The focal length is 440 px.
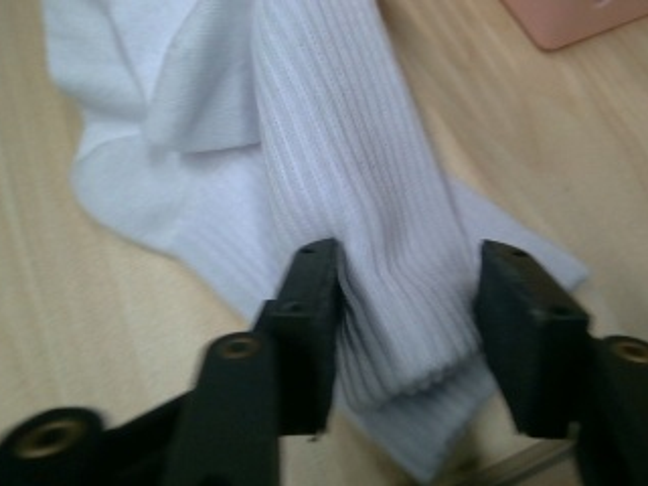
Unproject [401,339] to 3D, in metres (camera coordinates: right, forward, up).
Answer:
(0.016, 0.088, -0.019)

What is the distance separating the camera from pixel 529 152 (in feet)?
0.433

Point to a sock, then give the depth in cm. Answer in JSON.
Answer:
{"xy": [397, 304], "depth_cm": 9.0}

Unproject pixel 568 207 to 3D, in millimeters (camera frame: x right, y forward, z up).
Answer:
(73, 124, 11)

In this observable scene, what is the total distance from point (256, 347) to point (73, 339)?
0.090 metres

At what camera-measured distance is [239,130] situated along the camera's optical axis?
12.0 centimetres

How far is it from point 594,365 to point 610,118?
0.105 metres

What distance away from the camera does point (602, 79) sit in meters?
0.137

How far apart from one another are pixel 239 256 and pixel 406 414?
0.058m

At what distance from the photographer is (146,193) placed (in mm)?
141

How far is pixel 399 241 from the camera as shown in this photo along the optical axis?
9.8 cm

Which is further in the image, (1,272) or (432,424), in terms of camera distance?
(1,272)

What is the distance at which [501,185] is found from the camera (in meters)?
0.130

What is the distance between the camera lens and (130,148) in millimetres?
145

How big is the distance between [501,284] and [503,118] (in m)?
0.079

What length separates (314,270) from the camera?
0.084m

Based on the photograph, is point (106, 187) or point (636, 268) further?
point (106, 187)
